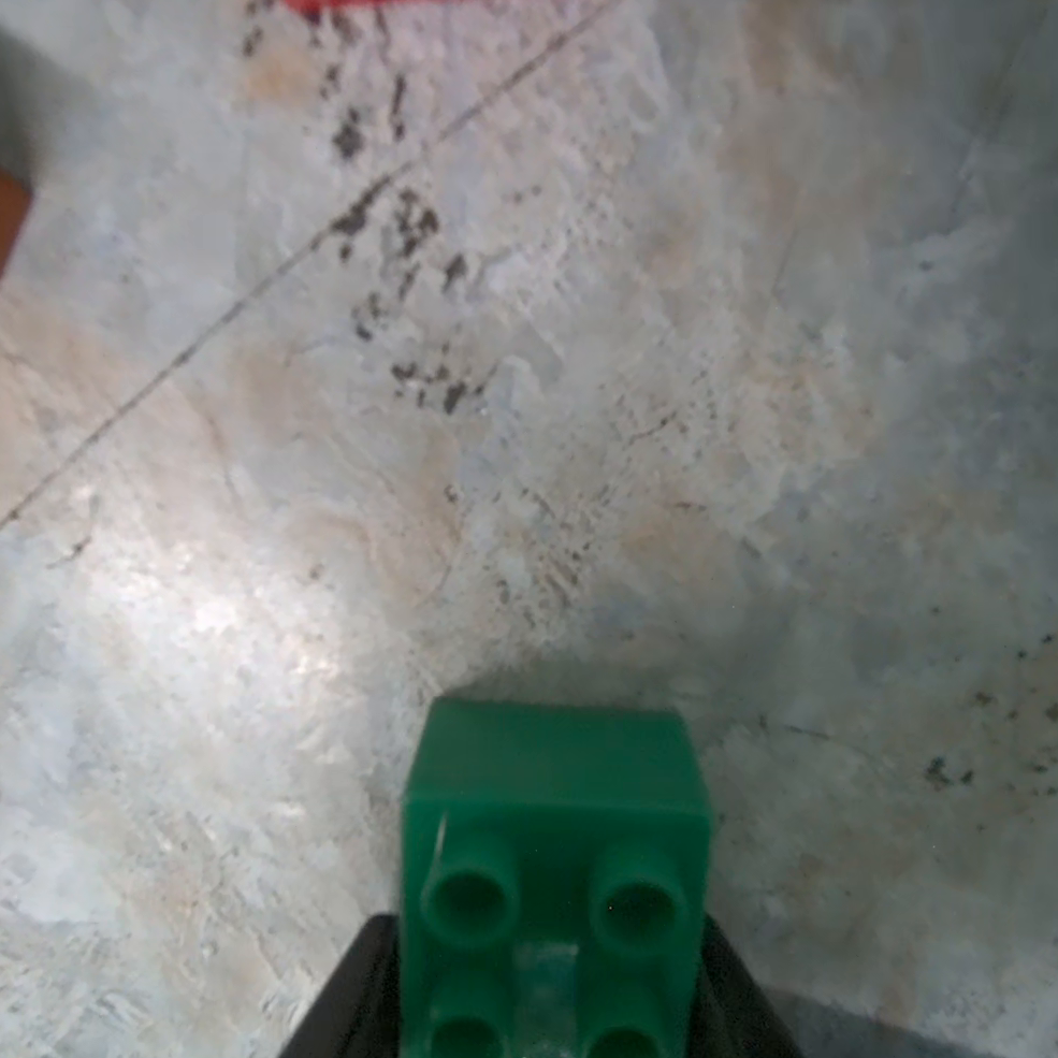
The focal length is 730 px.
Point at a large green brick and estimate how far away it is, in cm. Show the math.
Pixel: (555, 807)
Edge pixels: (402, 945), (698, 954)
Span in pixels = sqrt((698 - 402)^2 + (954 - 945)^2) = 296 px
Real span ≈ 3.1 cm
Depth = focal length * real span / span in pixels = 730 * 3.1 / 296 = 7.6 cm
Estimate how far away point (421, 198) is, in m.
0.078
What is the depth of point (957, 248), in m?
0.078
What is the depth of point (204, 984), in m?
0.104
